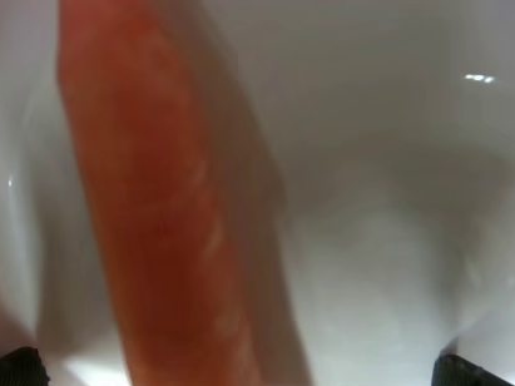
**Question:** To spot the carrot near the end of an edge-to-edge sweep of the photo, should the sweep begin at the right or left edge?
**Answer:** Right.

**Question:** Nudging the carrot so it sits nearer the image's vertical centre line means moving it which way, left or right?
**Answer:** Right.

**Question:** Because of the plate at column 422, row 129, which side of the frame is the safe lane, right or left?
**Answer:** Left.

